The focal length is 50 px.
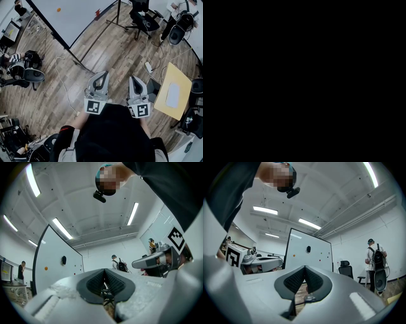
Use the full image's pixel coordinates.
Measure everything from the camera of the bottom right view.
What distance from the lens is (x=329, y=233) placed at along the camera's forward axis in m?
2.88

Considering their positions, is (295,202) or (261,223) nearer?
(295,202)

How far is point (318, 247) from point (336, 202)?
8.535ft

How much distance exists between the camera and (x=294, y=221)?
3360 mm

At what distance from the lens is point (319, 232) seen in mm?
3703

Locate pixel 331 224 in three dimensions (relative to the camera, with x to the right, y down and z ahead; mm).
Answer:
(1721, -1177, 2798)

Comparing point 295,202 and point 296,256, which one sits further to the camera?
point 295,202

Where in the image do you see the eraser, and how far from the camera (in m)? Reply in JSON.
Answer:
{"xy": [308, 249], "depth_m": 0.833}

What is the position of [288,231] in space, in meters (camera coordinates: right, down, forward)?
(-1.612, -0.995, 4.398)

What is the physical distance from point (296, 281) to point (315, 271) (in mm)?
39

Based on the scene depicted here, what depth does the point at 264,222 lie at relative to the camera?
3102mm

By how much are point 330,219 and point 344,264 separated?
9.273 ft

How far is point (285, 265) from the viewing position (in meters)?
0.60

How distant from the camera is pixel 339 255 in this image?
7.798ft

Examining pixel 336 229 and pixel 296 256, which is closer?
pixel 296 256

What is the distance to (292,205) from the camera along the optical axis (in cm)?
219.8

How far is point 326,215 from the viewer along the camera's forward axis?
8.589ft

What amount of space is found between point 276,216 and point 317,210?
9.235 ft
